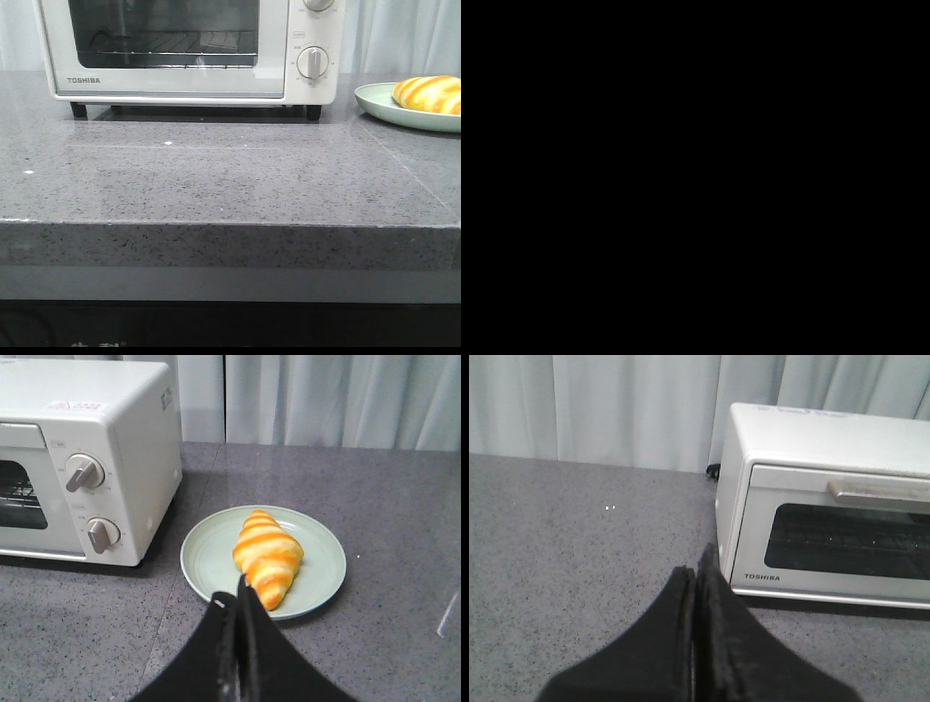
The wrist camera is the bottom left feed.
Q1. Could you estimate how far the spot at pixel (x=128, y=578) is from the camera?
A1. 0.427 m

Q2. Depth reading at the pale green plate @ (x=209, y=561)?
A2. 0.441 m

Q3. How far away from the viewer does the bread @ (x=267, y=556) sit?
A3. 0.391 m

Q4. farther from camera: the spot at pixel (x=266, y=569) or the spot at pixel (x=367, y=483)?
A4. the spot at pixel (x=367, y=483)

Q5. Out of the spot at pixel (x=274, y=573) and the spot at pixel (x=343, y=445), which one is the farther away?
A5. the spot at pixel (x=343, y=445)

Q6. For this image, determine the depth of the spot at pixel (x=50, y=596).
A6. 0.405 m

